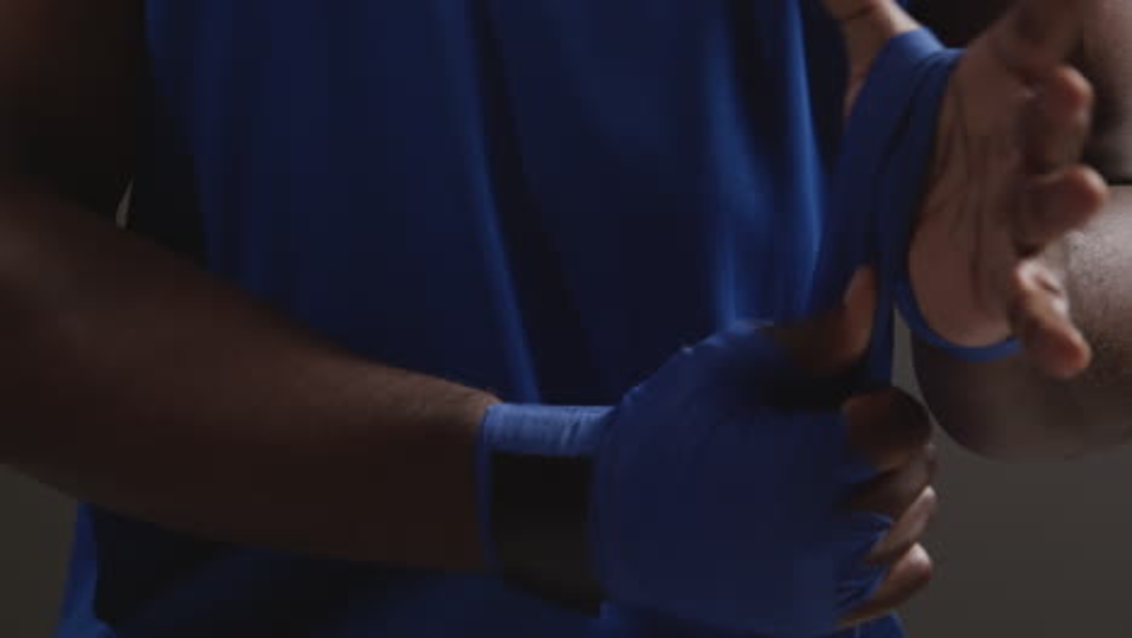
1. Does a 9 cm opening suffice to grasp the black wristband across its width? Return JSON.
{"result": true}
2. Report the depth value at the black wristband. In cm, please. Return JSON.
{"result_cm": 85.0}
